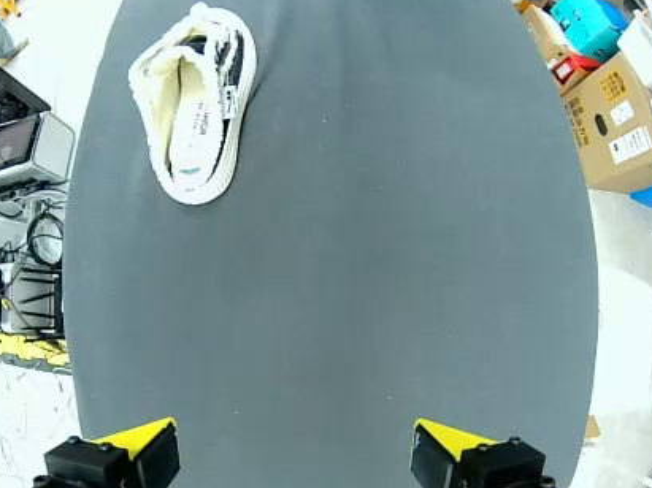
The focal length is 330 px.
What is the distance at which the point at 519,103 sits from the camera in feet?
1.30

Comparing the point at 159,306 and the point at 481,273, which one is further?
the point at 481,273

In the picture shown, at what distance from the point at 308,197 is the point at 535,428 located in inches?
15.79

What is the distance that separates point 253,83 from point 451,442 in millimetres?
391

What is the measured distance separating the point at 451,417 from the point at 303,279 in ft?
0.73

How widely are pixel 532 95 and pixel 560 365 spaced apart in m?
0.38

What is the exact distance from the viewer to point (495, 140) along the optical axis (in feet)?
1.24

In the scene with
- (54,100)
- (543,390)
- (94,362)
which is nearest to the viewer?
(94,362)

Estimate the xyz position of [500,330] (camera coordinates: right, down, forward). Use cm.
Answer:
(20.2, 9.0, 33.5)

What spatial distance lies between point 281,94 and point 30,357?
56.78 inches

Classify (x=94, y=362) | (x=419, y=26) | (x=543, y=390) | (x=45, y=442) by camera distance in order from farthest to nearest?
1. (x=45, y=442)
2. (x=419, y=26)
3. (x=543, y=390)
4. (x=94, y=362)

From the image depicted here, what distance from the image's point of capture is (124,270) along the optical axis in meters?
0.31

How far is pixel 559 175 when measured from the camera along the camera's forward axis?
0.38 meters

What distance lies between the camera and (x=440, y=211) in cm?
35.0

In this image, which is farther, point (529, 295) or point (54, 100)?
point (54, 100)

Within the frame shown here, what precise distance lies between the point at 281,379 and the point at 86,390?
0.23 metres

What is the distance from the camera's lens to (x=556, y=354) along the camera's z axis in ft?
1.11

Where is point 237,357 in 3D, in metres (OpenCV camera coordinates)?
(-0.086, 0.110, 0.304)

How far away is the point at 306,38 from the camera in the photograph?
1.242ft

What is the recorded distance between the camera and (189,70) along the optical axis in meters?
0.31

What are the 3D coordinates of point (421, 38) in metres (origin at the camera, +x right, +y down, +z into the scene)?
(0.141, -0.297, 0.398)

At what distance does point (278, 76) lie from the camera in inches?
14.28

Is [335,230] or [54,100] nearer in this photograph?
[335,230]
